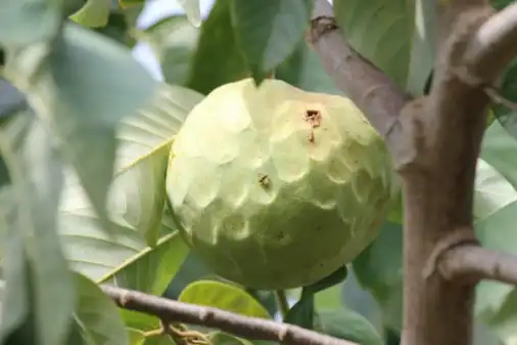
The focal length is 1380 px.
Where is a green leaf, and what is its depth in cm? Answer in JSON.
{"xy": [84, 101], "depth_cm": 52.5}
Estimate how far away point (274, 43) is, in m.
0.709
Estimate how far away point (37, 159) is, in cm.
55.8
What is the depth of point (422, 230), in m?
0.725
